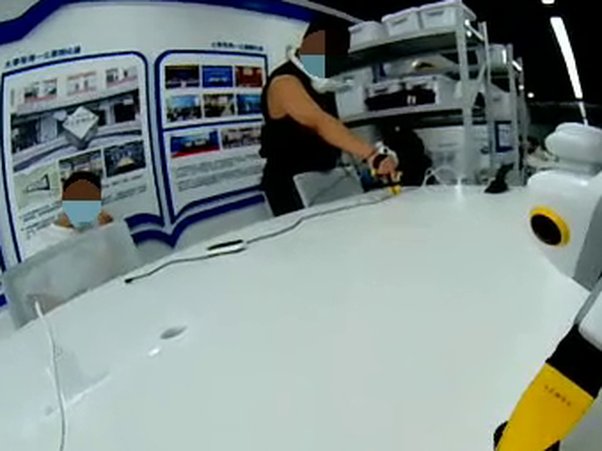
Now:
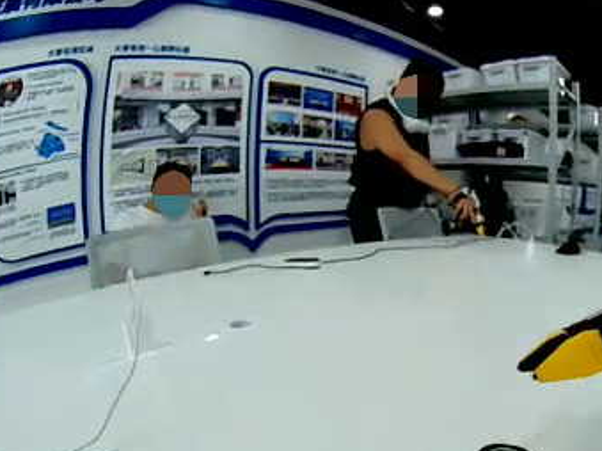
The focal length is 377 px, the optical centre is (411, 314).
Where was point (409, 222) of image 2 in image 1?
[331, 186]
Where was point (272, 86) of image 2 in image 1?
[168, 70]
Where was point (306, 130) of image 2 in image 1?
[208, 110]
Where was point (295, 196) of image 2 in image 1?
[206, 180]
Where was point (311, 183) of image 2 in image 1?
[220, 164]
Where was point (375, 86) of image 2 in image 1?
[274, 53]
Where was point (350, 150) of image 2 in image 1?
[256, 122]
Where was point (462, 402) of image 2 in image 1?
[448, 376]
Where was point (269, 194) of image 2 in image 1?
[179, 183]
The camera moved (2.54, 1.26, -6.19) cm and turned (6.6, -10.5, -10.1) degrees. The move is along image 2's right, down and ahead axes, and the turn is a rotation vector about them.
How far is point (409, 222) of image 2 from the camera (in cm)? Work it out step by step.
In image 1: (331, 186)
Lens distortion: too large to triangulate
Estimated depth ≈ 165.9 cm
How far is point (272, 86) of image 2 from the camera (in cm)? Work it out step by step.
In image 1: (168, 70)
Lens distortion: too large to triangulate
Estimated depth ≈ 193.9 cm
